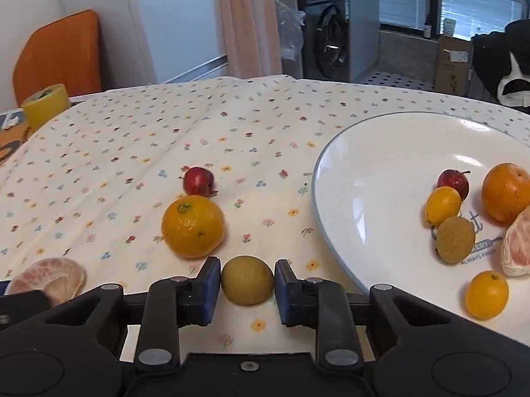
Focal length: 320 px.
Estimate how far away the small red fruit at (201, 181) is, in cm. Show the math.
Physical size ≈ 2.3 cm
Edges: (183, 180), (213, 182)
Size in the image = sqrt((213 - 183)^2 + (182 - 180)^2) = 30 px
Depth = focal length * physical size / size in the image = 320 * 2.3 / 30 = 24.5 cm
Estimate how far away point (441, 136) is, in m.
0.22
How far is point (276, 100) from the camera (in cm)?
36.7
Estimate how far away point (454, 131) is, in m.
0.22
